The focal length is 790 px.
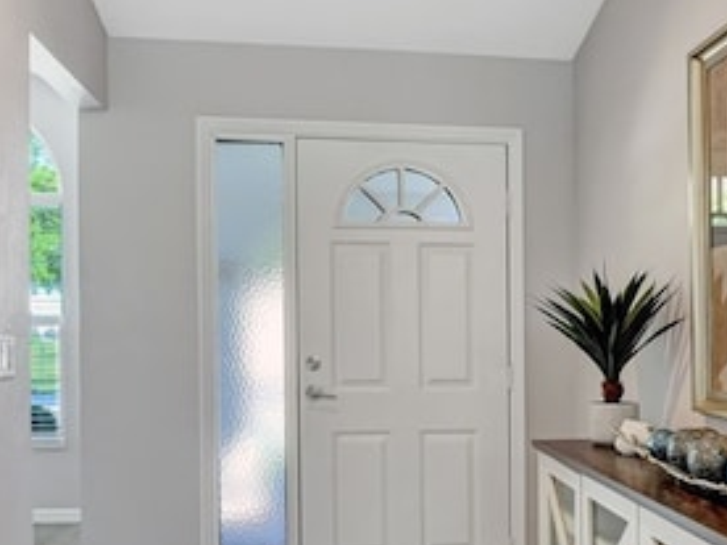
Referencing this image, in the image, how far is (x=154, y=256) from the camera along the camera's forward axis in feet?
10.3

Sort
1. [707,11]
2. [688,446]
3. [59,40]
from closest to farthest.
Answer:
[688,446] → [707,11] → [59,40]

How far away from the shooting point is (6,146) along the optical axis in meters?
2.25

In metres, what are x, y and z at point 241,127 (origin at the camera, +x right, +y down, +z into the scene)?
(-0.47, -0.55, 3.19)

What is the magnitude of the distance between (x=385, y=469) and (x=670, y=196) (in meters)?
1.56

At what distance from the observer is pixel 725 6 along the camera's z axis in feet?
6.86

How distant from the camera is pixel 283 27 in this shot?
314cm

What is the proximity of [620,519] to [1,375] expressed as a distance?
161 cm

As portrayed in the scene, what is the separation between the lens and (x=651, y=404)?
2477 mm

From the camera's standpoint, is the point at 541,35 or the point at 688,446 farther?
the point at 541,35

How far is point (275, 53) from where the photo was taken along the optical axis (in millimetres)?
3224

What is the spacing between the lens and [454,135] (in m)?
3.25

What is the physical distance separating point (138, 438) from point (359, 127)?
1493 mm

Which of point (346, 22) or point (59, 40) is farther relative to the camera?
point (346, 22)

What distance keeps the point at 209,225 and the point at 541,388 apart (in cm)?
149

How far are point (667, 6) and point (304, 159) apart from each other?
1453 millimetres

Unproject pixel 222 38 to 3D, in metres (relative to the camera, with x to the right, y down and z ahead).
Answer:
(-0.53, -0.89, 3.19)

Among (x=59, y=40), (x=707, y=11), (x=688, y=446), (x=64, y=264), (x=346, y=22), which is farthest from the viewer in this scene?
(x=64, y=264)

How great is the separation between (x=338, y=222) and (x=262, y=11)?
0.82 meters

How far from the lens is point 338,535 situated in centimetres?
313

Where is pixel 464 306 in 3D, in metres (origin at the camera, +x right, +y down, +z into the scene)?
(0.43, 0.15, 3.22)

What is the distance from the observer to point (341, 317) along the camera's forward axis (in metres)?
3.18

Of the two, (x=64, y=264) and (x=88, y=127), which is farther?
(x=64, y=264)
